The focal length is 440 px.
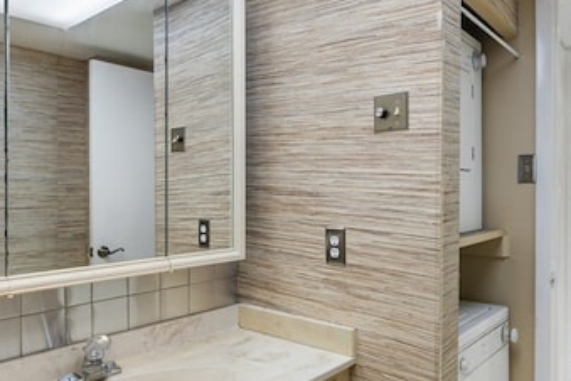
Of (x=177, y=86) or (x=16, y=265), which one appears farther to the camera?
(x=177, y=86)

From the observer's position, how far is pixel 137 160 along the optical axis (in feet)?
4.78

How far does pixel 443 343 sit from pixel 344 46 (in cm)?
94

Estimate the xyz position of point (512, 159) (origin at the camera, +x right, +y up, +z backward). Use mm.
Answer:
(954, 127, -1733)

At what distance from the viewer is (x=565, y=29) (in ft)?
7.05

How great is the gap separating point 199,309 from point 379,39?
1.09 meters

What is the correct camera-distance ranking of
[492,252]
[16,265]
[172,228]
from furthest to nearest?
[492,252] → [172,228] → [16,265]

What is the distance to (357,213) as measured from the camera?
4.39ft

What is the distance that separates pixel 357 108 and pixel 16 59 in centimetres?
90

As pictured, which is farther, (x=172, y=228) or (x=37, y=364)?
(x=172, y=228)

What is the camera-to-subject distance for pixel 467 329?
142 centimetres

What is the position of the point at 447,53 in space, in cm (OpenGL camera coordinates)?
(46, 38, -119)

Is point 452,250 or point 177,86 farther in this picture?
point 177,86

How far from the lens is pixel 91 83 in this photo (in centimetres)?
137

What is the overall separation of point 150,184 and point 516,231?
1408 mm

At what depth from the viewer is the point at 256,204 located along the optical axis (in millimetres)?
1652

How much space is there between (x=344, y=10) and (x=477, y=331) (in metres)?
1.16

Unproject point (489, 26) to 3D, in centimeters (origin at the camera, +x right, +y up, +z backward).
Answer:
(80, 64, -165)

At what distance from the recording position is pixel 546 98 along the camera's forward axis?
5.42ft

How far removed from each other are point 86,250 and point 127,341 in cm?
32

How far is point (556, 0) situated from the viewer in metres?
1.66

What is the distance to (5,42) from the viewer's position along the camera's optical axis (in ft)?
3.96

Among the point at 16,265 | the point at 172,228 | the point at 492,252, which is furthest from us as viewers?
the point at 492,252
